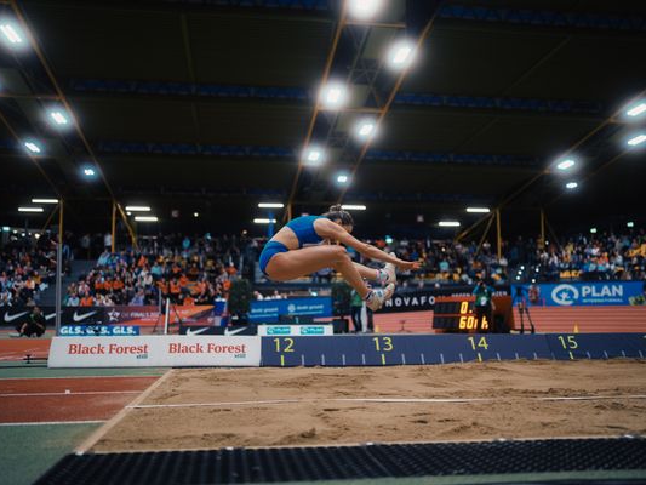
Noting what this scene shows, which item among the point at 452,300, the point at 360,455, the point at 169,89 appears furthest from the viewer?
the point at 169,89

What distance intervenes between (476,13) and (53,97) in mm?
16615

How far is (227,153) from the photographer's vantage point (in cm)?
2814

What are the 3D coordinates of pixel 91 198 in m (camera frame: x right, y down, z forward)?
(-14.08, -2.69, 33.09)

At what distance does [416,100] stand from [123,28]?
12094 mm

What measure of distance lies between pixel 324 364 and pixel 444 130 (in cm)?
1839

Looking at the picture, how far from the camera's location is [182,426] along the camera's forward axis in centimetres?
494

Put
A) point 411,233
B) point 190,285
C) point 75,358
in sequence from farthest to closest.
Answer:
point 411,233 > point 190,285 > point 75,358

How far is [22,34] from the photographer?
60.8ft

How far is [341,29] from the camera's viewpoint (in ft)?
60.6

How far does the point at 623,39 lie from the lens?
19070mm

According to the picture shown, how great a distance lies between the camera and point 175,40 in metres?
19.1

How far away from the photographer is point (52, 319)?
2695 cm

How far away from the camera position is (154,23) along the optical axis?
710 inches

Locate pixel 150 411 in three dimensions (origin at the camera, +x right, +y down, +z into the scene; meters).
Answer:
(-1.79, 1.76, 5.63)

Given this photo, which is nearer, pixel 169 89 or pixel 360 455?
pixel 360 455

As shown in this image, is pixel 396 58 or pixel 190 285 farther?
pixel 190 285

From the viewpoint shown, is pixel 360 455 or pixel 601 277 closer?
pixel 360 455

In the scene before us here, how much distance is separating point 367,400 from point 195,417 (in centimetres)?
199

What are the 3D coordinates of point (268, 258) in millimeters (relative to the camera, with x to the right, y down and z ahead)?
(-669, 201, 6641)

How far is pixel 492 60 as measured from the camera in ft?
67.4

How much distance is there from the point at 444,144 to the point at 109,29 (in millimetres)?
16734

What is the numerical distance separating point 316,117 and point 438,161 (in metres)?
8.31
